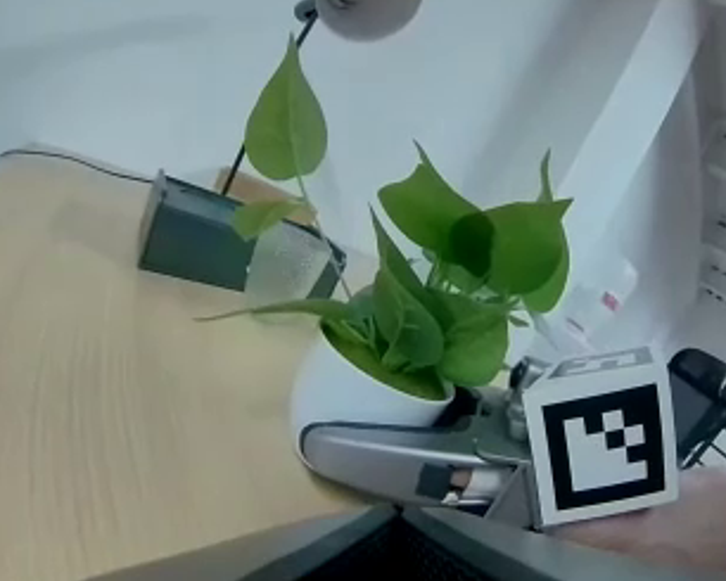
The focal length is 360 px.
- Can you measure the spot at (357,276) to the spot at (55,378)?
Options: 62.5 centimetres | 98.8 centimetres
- 62.5 centimetres
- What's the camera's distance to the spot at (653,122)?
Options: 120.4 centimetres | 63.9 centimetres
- 120.4 centimetres
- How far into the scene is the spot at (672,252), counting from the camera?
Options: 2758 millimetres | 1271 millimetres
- 2758 millimetres
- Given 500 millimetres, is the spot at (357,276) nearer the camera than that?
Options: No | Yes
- No
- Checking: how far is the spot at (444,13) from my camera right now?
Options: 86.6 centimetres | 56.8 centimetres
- 86.6 centimetres
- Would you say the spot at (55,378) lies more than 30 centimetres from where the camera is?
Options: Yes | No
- No
